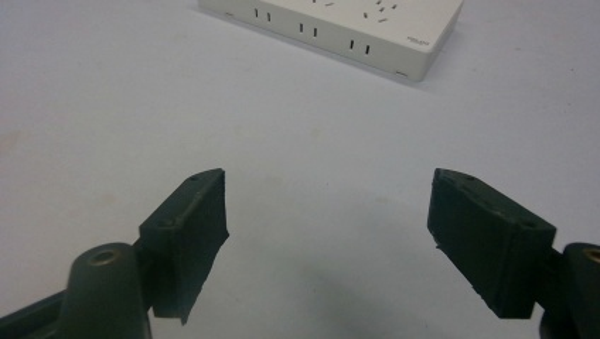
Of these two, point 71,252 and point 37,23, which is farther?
point 37,23

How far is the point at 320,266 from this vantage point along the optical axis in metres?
0.142

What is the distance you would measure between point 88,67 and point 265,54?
13.6 cm

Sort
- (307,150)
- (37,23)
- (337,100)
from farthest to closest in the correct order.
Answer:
(37,23)
(337,100)
(307,150)

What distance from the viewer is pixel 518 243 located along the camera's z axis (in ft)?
0.216

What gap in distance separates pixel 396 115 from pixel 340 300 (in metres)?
0.122

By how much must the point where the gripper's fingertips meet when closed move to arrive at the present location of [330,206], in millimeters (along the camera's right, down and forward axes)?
(7, 13, 47)

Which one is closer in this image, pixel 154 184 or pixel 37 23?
pixel 154 184

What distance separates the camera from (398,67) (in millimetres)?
216

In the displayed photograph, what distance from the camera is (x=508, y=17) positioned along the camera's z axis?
0.891 feet

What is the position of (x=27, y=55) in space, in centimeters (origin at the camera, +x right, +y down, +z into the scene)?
(-21.9, -9.1, 24.6)

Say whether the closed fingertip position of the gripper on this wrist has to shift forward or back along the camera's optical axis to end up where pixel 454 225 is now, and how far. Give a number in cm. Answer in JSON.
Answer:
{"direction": "back", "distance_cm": 2.7}

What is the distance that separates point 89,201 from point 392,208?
15.9 cm

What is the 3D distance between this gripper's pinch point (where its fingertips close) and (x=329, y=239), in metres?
0.046

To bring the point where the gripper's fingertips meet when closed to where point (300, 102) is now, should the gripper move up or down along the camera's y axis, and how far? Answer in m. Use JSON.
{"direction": "up", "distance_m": 0.051}

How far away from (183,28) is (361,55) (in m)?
0.156

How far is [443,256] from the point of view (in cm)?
14.4

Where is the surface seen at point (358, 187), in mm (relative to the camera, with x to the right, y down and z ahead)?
(32, 10, 167)

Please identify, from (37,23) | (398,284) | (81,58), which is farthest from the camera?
(37,23)

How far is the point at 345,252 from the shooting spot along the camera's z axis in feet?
0.478

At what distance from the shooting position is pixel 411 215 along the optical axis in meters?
0.157

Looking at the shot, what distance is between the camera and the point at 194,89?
21.6cm

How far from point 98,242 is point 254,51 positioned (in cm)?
17.0

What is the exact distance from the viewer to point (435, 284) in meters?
0.137

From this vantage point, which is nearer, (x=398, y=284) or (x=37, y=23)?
(x=398, y=284)

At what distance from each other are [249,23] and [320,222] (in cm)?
19.4

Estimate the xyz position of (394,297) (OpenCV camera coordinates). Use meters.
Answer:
(0.041, 0.056, 0.134)
